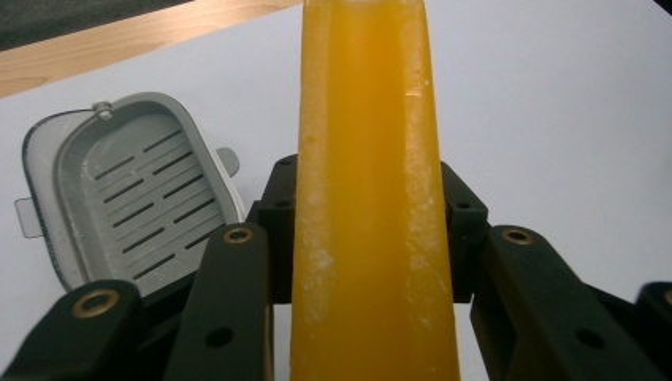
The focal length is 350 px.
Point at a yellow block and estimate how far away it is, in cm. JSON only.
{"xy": [371, 297], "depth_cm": 6.9}
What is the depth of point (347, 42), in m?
0.085
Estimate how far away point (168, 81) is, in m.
0.262
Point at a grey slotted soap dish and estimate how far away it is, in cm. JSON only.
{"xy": [133, 191], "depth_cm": 19.5}
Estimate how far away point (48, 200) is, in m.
0.177
